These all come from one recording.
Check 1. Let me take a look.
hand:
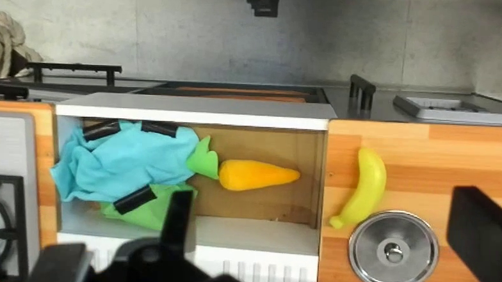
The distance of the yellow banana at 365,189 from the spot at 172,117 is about 246 millimetres.
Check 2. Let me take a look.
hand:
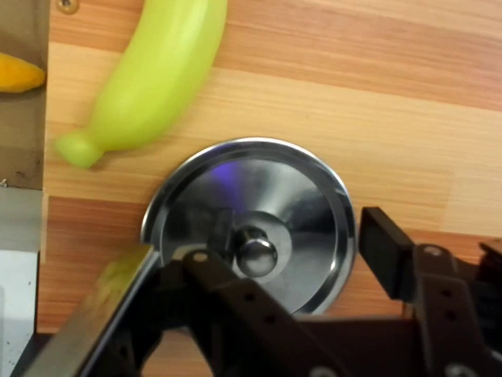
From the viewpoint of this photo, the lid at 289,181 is 175 millimetres away.
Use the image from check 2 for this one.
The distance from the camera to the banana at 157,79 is 138 millimetres.
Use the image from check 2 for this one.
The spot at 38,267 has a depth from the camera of 173 millimetres.
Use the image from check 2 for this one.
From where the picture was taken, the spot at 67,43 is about 155 millimetres away.
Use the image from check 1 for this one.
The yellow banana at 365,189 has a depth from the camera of 515 millimetres.
